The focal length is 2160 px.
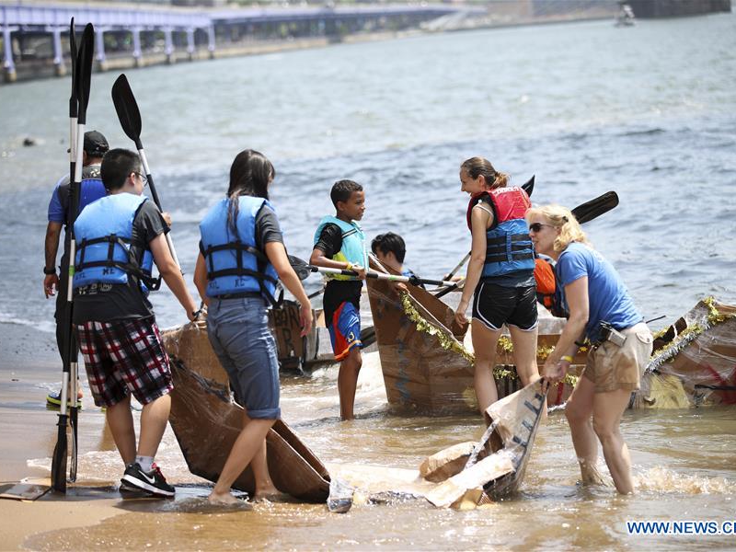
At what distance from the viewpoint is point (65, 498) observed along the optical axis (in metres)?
11.3

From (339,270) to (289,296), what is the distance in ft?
33.1

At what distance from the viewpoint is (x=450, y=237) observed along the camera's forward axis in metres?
35.2

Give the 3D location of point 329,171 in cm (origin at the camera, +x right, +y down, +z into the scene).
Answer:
(-96, -262, 5418)

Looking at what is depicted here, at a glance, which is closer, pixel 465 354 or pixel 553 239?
pixel 553 239

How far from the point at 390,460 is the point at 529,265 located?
5.16 ft

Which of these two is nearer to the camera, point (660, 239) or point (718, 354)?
point (718, 354)

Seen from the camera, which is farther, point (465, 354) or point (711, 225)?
point (711, 225)

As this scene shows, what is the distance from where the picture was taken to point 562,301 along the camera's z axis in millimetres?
11849

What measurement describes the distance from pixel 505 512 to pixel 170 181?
4420cm

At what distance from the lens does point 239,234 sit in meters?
10.7

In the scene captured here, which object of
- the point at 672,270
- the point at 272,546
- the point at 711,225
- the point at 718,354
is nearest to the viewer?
the point at 272,546

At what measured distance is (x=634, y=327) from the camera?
11312 mm

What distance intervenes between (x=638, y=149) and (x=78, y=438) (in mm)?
39748

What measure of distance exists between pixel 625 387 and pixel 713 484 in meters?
1.09

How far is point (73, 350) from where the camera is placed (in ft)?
38.2

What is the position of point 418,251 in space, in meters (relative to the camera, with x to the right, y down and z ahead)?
(0.76, -0.37, 33.00)

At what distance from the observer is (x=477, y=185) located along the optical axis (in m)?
13.9

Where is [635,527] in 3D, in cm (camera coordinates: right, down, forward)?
(130, 122, 1052)

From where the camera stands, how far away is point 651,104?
252 feet

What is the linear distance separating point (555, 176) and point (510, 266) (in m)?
33.9

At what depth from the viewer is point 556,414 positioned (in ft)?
52.4

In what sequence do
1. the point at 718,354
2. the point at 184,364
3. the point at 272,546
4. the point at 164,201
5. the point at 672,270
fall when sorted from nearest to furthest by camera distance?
1. the point at 272,546
2. the point at 184,364
3. the point at 718,354
4. the point at 672,270
5. the point at 164,201
